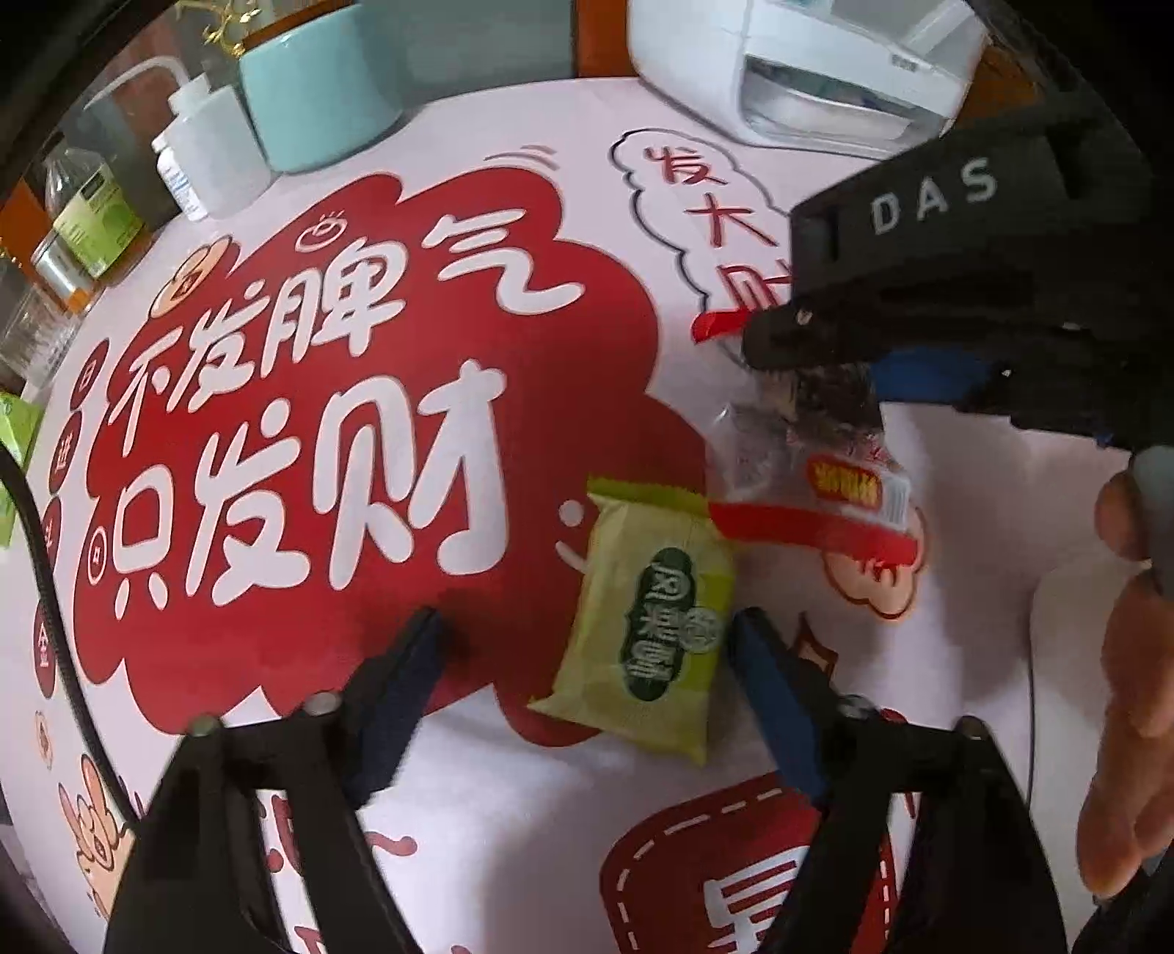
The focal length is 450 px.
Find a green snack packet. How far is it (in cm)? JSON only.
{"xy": [637, 667], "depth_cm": 10.1}
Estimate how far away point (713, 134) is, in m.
0.22
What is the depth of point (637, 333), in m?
0.15
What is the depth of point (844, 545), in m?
0.11
